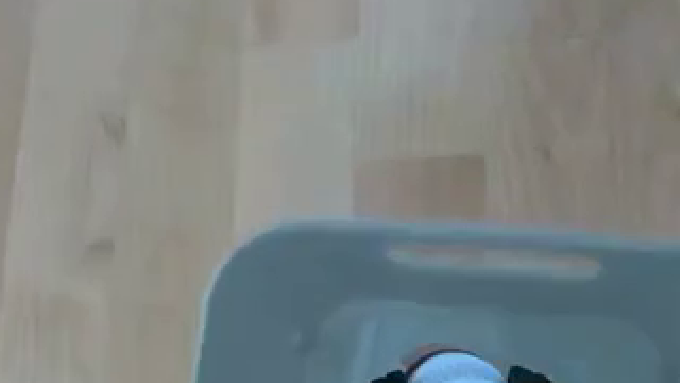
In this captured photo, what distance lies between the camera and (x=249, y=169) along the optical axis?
0.858 ft

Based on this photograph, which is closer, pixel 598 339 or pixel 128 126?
pixel 598 339

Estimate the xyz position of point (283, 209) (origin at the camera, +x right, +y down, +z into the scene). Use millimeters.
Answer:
(-20, 7, 255)

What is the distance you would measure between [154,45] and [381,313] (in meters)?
0.142

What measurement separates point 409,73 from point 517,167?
54 mm

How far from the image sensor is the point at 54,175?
27.8cm

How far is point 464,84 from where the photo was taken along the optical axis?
0.254 m

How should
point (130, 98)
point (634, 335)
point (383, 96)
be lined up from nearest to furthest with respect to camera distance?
point (634, 335) → point (383, 96) → point (130, 98)

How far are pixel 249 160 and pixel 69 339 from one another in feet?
0.308

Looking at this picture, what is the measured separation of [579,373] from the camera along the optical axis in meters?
0.213

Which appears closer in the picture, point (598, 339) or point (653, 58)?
point (598, 339)

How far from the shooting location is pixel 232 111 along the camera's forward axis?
0.886ft

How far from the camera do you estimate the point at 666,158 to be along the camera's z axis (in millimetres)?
231

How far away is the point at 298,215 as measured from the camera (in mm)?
253

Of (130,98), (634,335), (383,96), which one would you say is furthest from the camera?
(130,98)

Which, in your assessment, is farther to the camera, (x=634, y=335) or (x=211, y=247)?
(x=211, y=247)

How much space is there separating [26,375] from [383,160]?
15.4 cm

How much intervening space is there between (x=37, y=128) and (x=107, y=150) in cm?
3.3

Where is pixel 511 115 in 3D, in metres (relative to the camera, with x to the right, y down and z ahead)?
(0.061, -0.026, 0.247)

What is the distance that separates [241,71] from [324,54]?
0.033m

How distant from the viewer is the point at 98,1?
0.976 ft

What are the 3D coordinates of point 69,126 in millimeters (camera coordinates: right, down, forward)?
(-106, -24, 283)

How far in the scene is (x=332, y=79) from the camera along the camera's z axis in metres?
0.265
